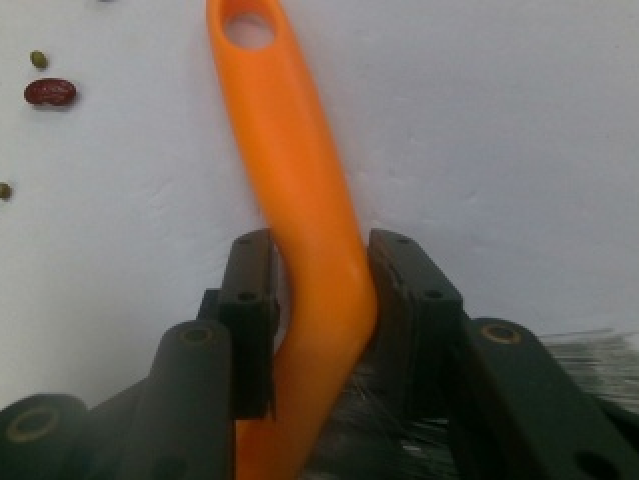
[request] What depth does the camera see point (192, 251) at (millimetres)?
[reply] 112
[request] which one closer to camera, point (480, 203) or point (394, 243)?
[reply] point (394, 243)
[request] Camera distance of point (632, 149) (millimetres)?
[reply] 117
[request] Is it point (50, 87) or point (428, 265) that's closer to the camera?
[reply] point (428, 265)
[request] i need the depth for point (540, 247)
Answer in millimetres.
[reply] 111
[request] If I drew a straight line from point (192, 251) to point (632, 149), how long would it be (millimetres)?
[reply] 116
[request] Estimate how far point (540, 247) lies from point (428, 265) in the physical scene. Answer in millimetres.
[reply] 45
[request] Give an estimate of the distance between point (50, 87) and point (480, 203). Answer in millimetres.
[reply] 127
